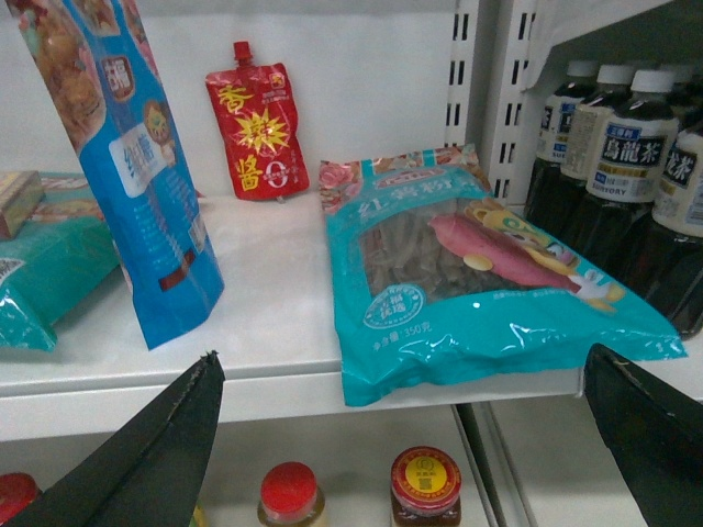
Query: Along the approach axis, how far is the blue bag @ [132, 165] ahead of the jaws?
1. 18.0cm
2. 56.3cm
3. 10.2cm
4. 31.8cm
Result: 1
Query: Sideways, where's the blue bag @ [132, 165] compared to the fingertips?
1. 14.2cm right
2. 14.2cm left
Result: 2
